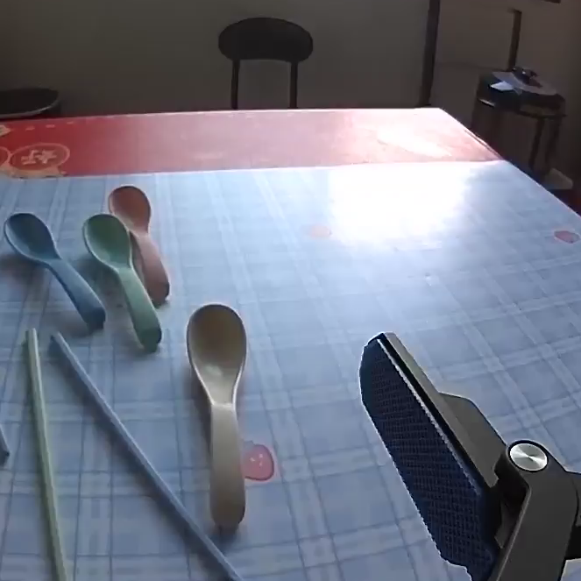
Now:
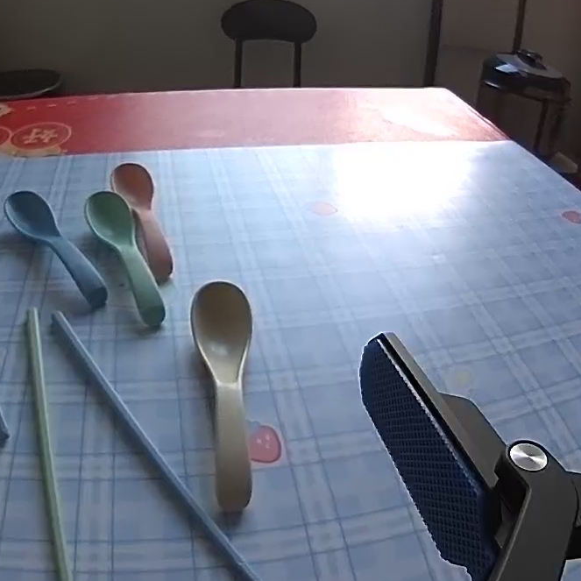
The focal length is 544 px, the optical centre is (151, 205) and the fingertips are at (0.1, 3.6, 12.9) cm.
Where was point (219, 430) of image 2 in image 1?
[214, 449]
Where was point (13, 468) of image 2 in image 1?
[14, 485]
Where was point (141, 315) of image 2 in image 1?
[138, 336]
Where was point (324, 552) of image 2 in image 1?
[316, 566]
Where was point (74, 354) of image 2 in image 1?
[72, 374]
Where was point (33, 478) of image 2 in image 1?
[34, 495]
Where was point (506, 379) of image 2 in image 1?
[497, 397]
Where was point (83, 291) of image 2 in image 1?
[81, 312]
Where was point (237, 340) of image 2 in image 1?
[231, 361]
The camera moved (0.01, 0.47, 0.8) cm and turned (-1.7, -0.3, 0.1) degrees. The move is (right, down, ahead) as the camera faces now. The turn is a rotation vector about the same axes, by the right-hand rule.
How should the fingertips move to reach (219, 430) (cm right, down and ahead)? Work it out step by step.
Same point in image 1: (214, 449)
Lens distortion: too large to triangulate
Depth ≈ 23.7 cm
Right of the camera ≈ 3.2 cm
Down from the camera ≈ 10.5 cm
Offset = (right, down, depth) - fingertips = (3.2, 10.5, 23.7) - (0.1, 3.6, 12.9) = (3.1, 6.9, 10.8) cm
Would closing now pinch that exact spot? no
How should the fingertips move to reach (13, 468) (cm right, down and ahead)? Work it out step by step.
Same point in image 1: (14, 485)
Lens distortion: too large to triangulate
Depth ≈ 23.9 cm
Right of the camera ≈ -6.8 cm
Down from the camera ≈ 12.9 cm
Offset = (right, down, depth) - fingertips = (-6.8, 12.9, 23.9) - (0.1, 3.6, 12.9) = (-6.9, 9.3, 11.0) cm
Would closing now pinch that exact spot? no
